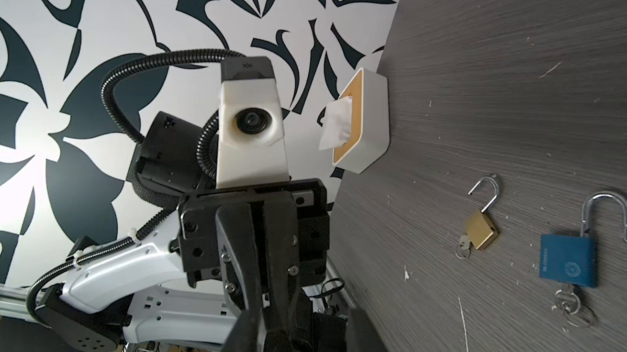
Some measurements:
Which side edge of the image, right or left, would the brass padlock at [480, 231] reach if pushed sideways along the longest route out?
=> left
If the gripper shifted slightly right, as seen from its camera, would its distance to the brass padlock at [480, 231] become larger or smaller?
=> smaller
